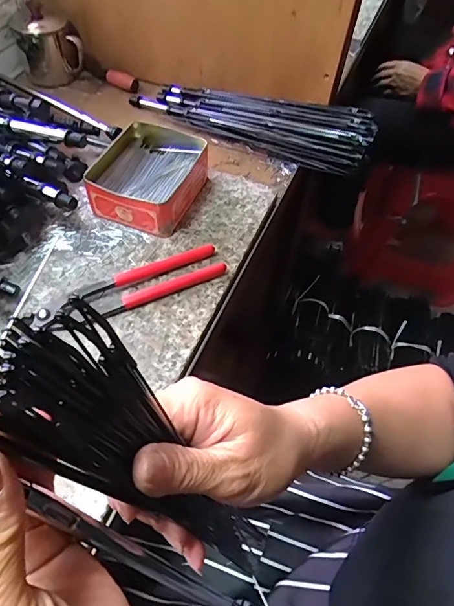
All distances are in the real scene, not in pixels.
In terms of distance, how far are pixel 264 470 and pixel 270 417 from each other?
26 millimetres

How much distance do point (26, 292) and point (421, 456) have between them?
0.37 m

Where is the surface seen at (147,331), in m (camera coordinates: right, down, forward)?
(-0.074, 0.026, 0.390)

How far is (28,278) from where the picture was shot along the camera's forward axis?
16.39 inches

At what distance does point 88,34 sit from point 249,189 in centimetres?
39.1

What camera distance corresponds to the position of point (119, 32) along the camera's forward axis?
630 millimetres

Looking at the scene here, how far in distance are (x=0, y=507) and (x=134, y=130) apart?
452 mm

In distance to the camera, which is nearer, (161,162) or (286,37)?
(161,162)

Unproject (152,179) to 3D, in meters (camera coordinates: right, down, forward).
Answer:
(-0.084, -0.139, 0.475)

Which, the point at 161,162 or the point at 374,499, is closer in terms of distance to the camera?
the point at 374,499

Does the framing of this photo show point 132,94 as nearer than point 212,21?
No

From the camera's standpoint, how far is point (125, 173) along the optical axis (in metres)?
0.48

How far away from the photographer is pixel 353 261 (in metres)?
1.51

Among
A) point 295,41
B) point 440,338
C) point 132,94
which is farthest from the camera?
point 440,338

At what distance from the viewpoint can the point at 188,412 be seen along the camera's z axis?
0.20 metres

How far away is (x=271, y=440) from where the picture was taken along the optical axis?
0.21 meters

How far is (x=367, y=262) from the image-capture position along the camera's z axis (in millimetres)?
1515

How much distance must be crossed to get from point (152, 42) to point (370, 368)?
811mm

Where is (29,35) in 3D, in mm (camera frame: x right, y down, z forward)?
(-279, -377, 598)

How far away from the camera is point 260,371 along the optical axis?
105.2 cm

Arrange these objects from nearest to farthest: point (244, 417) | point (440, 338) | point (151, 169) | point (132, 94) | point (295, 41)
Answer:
1. point (244, 417)
2. point (151, 169)
3. point (295, 41)
4. point (132, 94)
5. point (440, 338)

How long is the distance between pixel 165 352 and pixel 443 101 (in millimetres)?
787

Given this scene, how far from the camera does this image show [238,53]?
594mm
